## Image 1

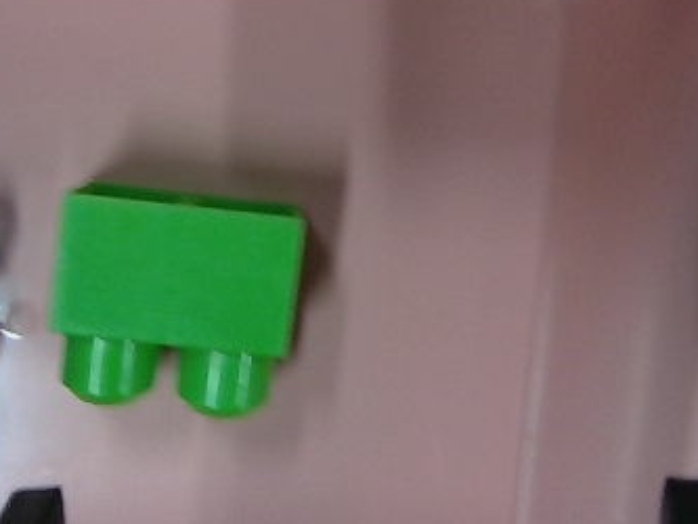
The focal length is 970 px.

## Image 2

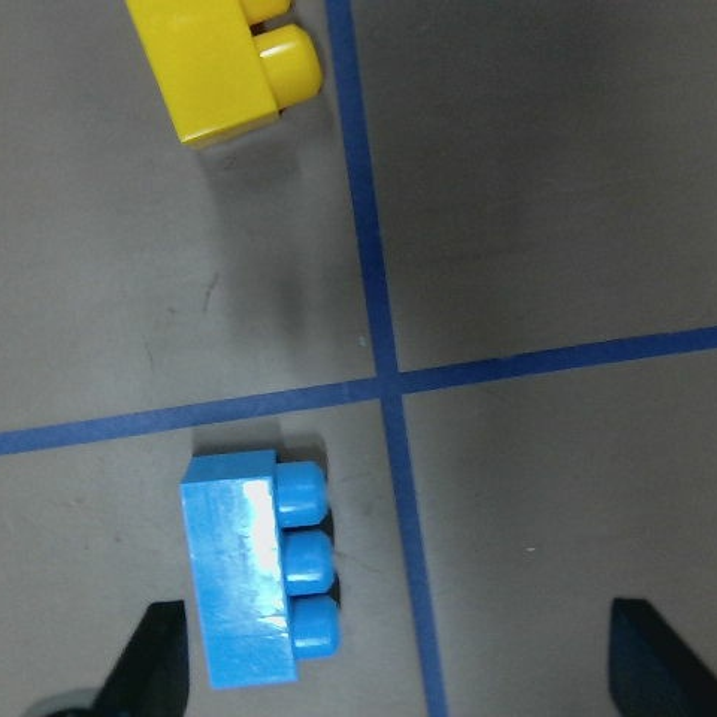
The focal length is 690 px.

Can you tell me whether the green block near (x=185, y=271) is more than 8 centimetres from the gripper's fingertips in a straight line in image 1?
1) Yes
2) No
1
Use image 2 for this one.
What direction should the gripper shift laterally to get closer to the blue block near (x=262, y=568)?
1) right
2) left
2
